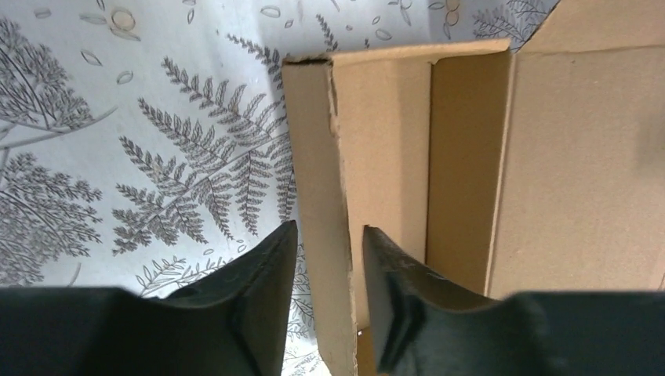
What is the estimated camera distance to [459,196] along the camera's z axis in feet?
0.652

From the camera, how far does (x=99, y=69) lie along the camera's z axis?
130mm

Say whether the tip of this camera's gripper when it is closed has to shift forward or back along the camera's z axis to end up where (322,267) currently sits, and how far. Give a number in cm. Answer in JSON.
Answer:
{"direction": "forward", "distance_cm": 2.3}

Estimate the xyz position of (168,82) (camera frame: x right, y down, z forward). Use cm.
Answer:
(-7.0, -4.6, 14.1)

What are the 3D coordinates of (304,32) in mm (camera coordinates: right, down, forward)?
(-14, -75, 158)

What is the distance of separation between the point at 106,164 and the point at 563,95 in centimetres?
20.2

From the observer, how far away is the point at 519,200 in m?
0.174

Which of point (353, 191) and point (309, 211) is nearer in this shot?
point (309, 211)

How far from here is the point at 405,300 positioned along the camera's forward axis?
0.068 metres

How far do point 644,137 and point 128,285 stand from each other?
25.2cm

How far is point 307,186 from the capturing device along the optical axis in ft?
0.540

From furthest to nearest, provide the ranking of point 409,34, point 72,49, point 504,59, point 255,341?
point 409,34 → point 504,59 → point 72,49 → point 255,341

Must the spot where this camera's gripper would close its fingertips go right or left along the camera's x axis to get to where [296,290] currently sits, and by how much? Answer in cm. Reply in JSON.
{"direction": "left", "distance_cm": 2.1}

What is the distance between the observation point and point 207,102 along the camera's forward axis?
0.150 meters

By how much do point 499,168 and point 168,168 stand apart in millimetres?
159

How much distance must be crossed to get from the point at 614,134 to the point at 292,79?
149mm

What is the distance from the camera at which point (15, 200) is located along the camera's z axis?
0.433 ft

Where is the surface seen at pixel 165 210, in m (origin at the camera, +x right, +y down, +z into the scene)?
(-0.079, 0.009, 0.157)

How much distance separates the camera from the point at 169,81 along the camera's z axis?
0.142m

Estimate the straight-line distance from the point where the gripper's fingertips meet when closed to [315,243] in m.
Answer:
0.026

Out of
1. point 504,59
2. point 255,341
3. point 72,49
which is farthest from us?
point 504,59

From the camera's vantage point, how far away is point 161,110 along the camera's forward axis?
144 millimetres

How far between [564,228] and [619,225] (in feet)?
0.087

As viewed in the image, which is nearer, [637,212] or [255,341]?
[255,341]

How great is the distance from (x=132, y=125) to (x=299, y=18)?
0.088 meters

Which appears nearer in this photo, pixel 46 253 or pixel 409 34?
pixel 46 253

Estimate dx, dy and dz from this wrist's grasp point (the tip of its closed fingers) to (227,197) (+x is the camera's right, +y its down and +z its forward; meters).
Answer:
(-0.051, -0.016, 0.018)
